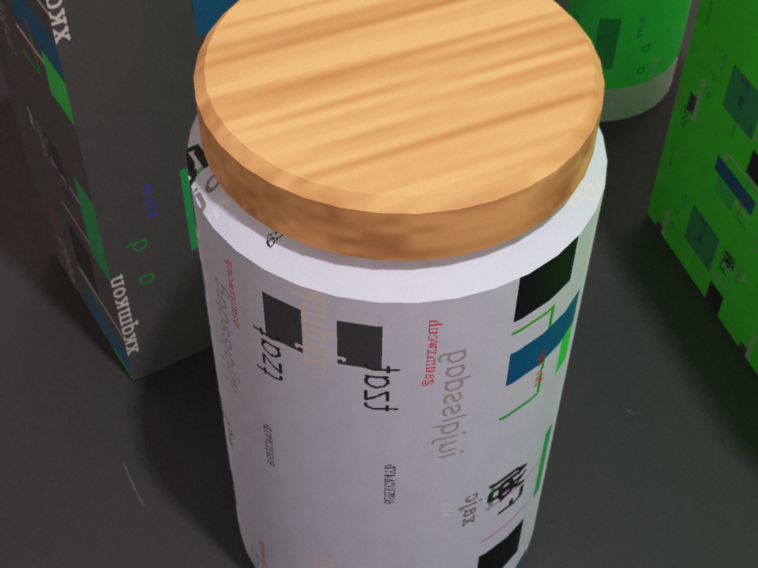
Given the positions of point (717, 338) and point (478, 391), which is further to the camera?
point (717, 338)

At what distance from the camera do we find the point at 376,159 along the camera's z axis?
0.648 feet

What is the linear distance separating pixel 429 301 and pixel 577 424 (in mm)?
156

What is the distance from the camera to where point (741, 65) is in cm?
32.8

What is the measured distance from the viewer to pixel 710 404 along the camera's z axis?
35.2 cm

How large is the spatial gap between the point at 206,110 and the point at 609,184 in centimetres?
23.3

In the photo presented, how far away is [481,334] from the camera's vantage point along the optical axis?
0.214m

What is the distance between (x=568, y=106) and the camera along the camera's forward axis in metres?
0.207

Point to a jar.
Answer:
(393, 267)

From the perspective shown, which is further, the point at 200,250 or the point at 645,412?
the point at 645,412

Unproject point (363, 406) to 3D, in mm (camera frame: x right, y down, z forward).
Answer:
(-3, 23, 226)

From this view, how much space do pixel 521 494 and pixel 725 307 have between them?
0.126m

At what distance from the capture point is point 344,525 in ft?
0.852

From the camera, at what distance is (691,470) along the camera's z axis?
1.105ft

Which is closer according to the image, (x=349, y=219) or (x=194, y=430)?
(x=349, y=219)

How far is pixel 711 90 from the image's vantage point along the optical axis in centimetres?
34.6

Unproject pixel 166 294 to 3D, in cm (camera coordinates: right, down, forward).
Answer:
(-5.9, 0.3, 33.7)

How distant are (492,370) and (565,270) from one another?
0.023 meters
